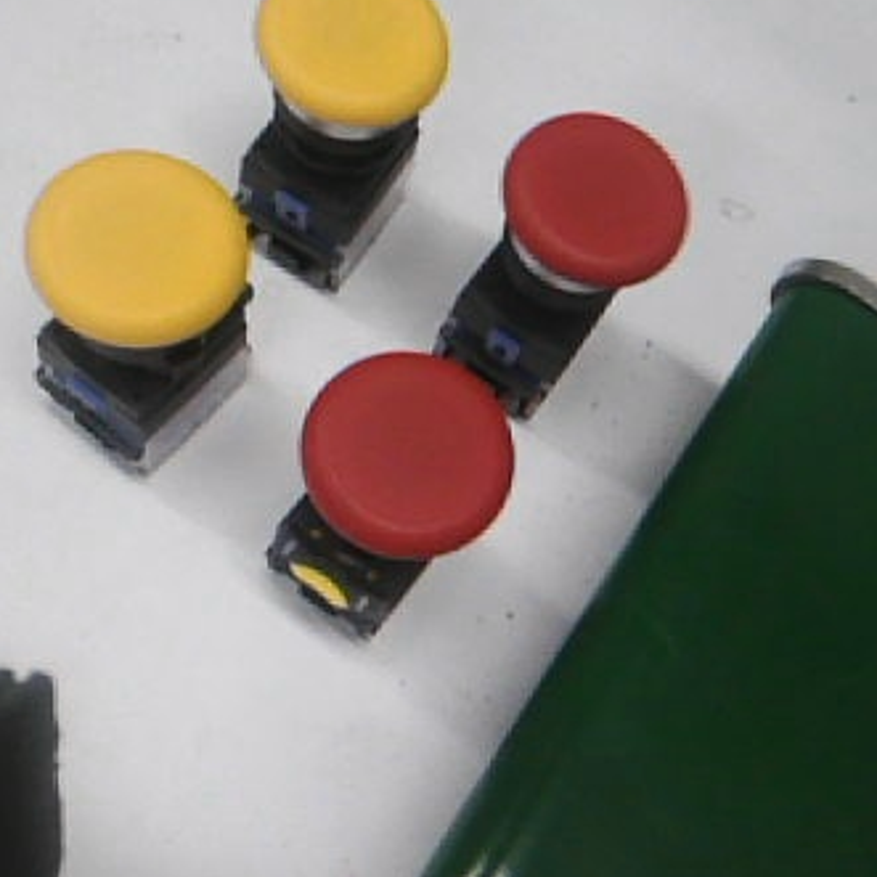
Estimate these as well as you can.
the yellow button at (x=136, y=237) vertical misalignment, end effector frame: up 2.6 cm
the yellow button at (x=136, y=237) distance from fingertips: 15.4 cm
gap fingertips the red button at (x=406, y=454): 12.2 cm
